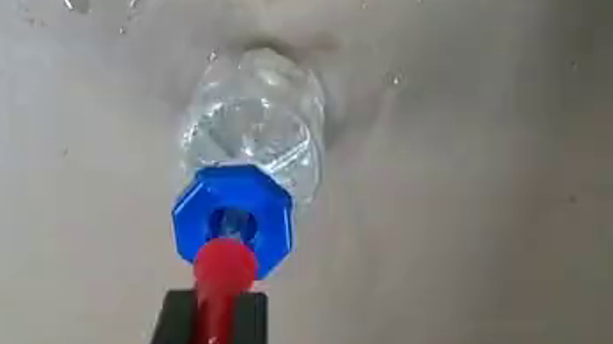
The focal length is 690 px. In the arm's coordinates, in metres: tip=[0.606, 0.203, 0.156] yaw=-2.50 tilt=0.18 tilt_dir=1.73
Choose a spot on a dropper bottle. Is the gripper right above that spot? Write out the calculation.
Dropper bottle: pixel (246, 145)
Where the gripper would land: (237, 244)
Error right in the picture ≈ -0.004 m
Error up in the picture ≈ 0.010 m
Picture right, in the arm's axes = (cos(yaw), sin(yaw)) = (cos(-2.50), sin(-2.50)) = (-0.801, -0.598)
Picture up, in the arm's axes = (-sin(yaw), cos(yaw)) = (0.598, -0.801)
Move = error right · picture right + error up · picture up = -0.004 · (-0.801, -0.598) + 0.010 · (0.598, -0.801) = (0.009, -0.006) m
New position = tip + move = (0.606, 0.203) + (0.009, -0.006) = (0.615, 0.197) m
Length of the move = √(0.009² + (-0.006)²) = 0.011 m
Lined up (within 0.02 m)? 0.011 < 0.02, so yes
